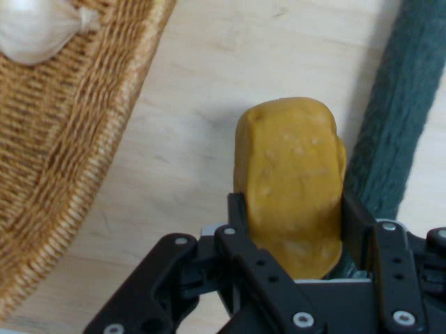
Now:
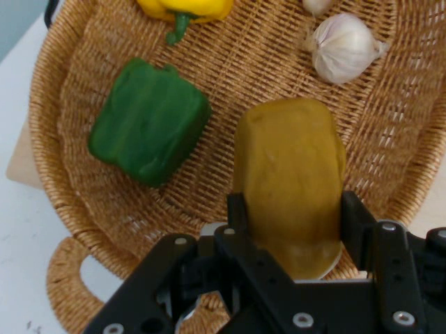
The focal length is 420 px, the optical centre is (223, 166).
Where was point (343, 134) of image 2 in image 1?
[47, 133]
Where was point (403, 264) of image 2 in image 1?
on the gripper
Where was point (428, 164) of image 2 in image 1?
[90, 159]
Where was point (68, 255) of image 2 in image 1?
out of view
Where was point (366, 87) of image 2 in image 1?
[77, 69]
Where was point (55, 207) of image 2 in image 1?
out of view
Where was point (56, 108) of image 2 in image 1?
out of view
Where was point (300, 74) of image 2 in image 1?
out of view
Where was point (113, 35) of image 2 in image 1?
out of view
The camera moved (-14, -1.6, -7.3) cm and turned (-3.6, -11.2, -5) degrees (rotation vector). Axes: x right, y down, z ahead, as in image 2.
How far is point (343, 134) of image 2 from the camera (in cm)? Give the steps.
Same point in image 1: (47, 133)
Lens distortion: small
Without the rotation = (47, 133) rotated by (3.6, 11.2, 5) degrees = (141, 98)
Parallax in x = 141 − 343 = -202 px
Pixels from centre = 141 − 223 = -82 px
Depth = (focal length × move right − pixels from centre × move ahead) / parallax = (420 × (-14) − (-82) × (-7.3)) / (-202) = (-5880 − 598.6) / (-202) = -6478.6 / (-202) = 32.1 cm
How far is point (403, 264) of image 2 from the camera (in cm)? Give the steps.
Same point in image 1: it moves with the camera, so can't triangulate
Estimated depth ≈ 11.6 cm
